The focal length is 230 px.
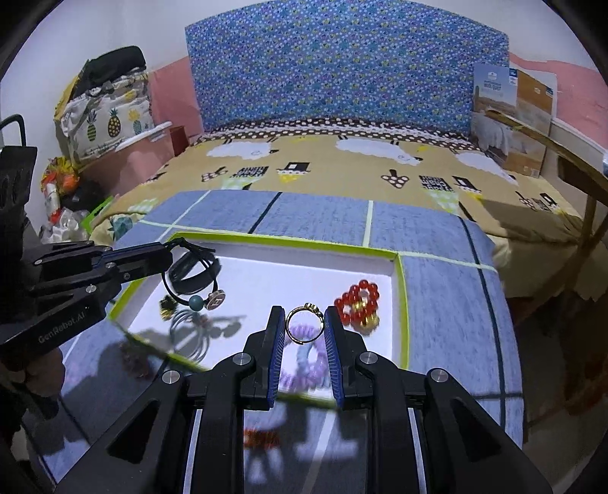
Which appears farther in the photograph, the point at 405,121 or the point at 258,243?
the point at 405,121

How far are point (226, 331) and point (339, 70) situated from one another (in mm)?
1318

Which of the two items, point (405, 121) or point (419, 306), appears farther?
point (405, 121)

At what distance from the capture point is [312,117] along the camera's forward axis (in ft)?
3.836

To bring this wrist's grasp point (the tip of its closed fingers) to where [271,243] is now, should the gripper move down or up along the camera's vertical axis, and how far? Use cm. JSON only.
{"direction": "up", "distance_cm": 4.9}

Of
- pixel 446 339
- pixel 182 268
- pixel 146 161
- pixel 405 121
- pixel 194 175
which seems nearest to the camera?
pixel 446 339

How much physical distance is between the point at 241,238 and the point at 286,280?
7.1 centimetres

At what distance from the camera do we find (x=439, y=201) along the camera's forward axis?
0.488 meters

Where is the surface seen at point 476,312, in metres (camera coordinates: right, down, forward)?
(0.183, 0.061, 0.190)

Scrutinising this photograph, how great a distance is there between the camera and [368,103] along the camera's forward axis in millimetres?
1051

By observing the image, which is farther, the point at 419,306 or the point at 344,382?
the point at 419,306

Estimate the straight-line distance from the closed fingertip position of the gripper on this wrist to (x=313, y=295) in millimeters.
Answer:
102

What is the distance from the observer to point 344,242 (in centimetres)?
28.8

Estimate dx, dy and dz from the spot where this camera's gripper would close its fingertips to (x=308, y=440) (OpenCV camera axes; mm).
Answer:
(3, 96, 0)

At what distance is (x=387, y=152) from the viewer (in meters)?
0.785

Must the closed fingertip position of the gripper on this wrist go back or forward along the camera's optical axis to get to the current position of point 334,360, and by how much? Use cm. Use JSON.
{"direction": "back", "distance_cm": 4.5}

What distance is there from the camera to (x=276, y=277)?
252mm

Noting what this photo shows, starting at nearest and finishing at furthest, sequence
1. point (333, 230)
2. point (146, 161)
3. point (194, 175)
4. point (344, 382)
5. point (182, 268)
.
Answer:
point (344, 382)
point (182, 268)
point (333, 230)
point (194, 175)
point (146, 161)

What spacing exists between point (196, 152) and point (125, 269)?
103.7 cm

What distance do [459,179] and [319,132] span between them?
68.0cm

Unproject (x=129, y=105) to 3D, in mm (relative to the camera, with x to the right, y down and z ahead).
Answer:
(-784, -682, 674)

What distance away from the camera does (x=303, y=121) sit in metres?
1.163

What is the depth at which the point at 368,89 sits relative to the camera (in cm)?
99.1

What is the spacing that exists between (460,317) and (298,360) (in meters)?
0.164

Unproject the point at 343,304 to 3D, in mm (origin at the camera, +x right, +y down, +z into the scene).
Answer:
(38, 45, 209)

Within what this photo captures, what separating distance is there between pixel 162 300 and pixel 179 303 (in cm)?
2.2

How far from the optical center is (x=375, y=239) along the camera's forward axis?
11.35 inches
